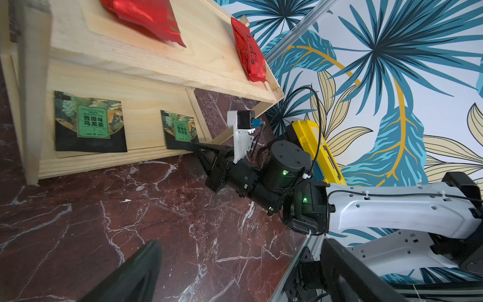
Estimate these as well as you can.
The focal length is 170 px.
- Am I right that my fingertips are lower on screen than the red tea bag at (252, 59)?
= yes
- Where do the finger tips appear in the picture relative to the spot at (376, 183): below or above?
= below
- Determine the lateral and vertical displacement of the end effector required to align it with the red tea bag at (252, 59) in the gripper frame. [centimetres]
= right by 1.8, up by 8.8
